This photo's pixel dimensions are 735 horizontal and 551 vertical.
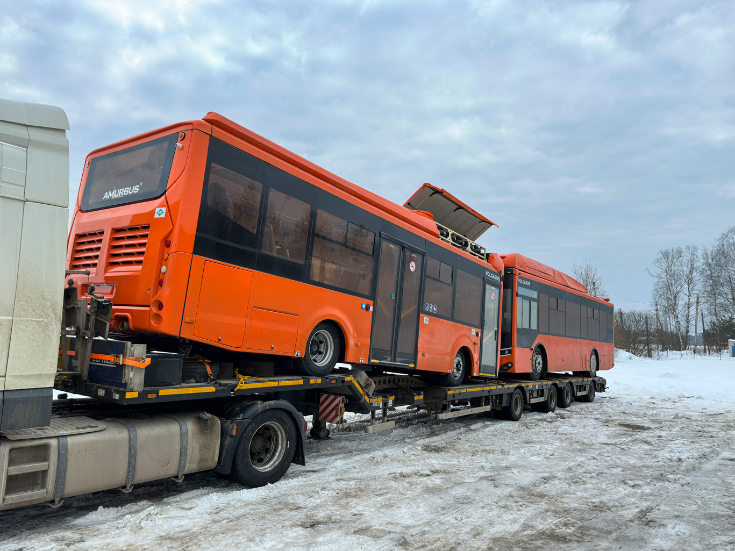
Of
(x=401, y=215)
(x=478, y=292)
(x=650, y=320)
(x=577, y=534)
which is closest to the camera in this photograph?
(x=577, y=534)

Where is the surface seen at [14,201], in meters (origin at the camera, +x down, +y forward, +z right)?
(-0.54, 3.63, -2.57)

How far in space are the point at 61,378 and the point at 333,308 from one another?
315cm

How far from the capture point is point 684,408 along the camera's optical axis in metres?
14.7

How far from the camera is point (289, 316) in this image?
588 centimetres

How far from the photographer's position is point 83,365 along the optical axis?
4.68 metres

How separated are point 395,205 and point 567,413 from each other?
8.73m

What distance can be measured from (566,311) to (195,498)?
13.3 metres

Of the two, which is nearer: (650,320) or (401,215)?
(401,215)

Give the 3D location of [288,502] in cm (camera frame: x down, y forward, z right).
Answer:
(222, 490, -77)

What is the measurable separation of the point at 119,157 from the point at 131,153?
0.89 ft

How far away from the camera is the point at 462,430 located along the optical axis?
1012 centimetres

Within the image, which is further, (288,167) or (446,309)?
(446,309)

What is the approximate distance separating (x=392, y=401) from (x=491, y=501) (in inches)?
131

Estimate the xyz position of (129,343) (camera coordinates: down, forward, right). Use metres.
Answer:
(0.61, 4.49, -2.14)

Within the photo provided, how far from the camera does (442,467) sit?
6.64m

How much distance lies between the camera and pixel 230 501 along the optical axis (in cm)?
486

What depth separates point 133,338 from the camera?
5595mm

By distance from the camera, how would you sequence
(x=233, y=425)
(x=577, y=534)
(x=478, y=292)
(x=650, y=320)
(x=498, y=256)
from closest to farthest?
(x=577, y=534)
(x=233, y=425)
(x=478, y=292)
(x=498, y=256)
(x=650, y=320)

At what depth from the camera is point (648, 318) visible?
159ft

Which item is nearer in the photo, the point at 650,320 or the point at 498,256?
the point at 498,256

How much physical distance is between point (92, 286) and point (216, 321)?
120 cm

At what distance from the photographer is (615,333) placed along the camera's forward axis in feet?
133
